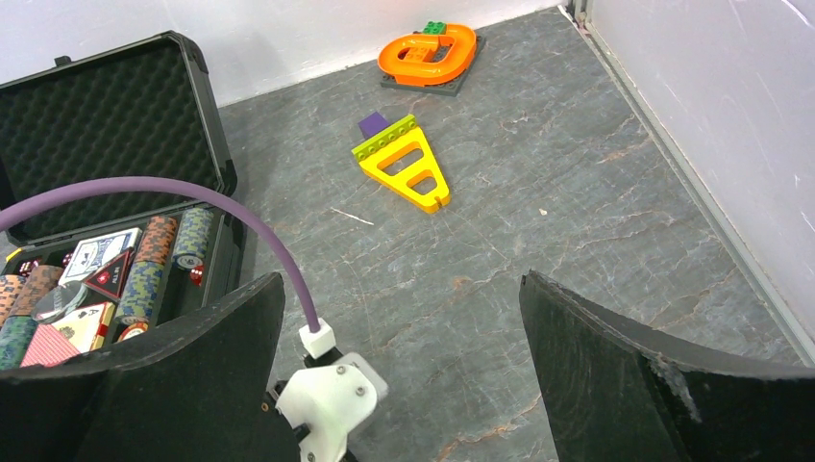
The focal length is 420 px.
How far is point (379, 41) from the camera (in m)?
0.702
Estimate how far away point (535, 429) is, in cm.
35.6
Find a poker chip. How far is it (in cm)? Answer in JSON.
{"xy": [196, 218], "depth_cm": 50.0}
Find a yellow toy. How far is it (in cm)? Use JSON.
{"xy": [400, 139], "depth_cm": 55.7}
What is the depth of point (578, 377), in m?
0.101
